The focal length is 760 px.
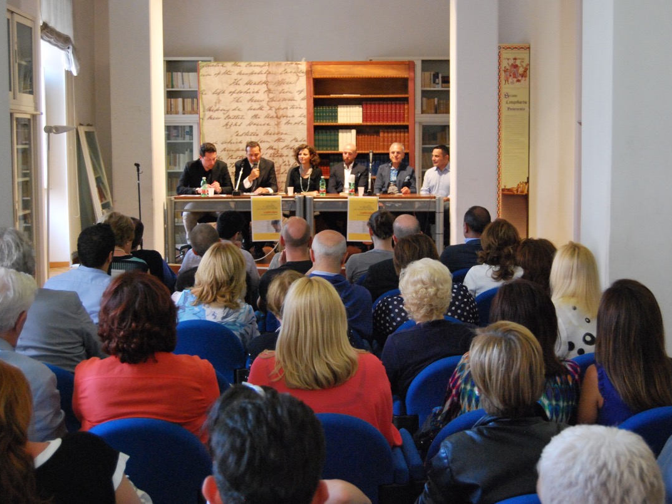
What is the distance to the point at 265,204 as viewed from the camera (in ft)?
25.7

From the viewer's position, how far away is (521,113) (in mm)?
9969

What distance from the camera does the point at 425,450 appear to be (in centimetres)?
251

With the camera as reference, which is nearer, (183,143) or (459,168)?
(459,168)

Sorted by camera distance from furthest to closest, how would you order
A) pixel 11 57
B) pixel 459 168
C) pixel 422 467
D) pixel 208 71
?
pixel 208 71
pixel 459 168
pixel 11 57
pixel 422 467

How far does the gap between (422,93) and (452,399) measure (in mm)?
8793

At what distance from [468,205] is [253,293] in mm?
4235

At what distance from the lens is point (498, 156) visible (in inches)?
367

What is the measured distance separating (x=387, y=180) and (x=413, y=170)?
41cm

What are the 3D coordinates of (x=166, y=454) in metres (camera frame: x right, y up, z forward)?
(-0.46, -0.55, 2.07)

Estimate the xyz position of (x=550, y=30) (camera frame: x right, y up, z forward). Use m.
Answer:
(2.58, 2.68, 9.20)

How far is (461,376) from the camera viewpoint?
2.41 metres

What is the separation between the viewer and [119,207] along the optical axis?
8.49 meters

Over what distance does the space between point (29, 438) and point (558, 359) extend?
5.40 feet

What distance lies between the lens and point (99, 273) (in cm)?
359

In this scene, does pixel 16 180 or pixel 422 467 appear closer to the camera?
pixel 422 467

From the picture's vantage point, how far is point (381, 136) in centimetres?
1079

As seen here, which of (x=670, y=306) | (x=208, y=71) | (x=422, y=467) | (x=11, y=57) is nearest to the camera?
(x=422, y=467)

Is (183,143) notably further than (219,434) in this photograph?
Yes

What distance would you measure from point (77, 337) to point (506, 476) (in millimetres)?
1875

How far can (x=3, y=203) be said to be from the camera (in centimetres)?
440

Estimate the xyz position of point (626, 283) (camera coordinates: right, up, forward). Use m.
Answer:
(0.93, -0.10, 2.43)

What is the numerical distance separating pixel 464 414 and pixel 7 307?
1434 mm
